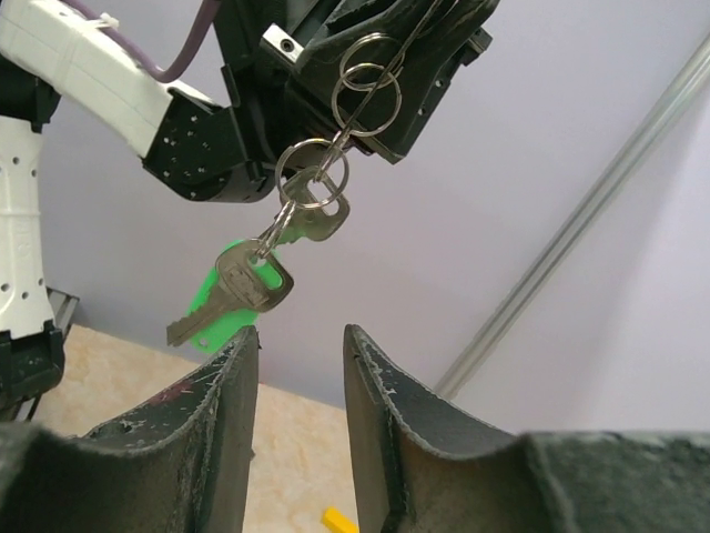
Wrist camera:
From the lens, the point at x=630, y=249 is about 83.9 cm away.
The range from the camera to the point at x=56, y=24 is 33.0 cm.
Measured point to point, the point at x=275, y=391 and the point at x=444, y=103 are 55.4 cm apart.
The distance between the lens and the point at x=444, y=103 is 75.9 cm.
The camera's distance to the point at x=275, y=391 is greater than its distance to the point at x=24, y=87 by 45.5 cm.
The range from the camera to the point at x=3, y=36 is 34.1 cm.
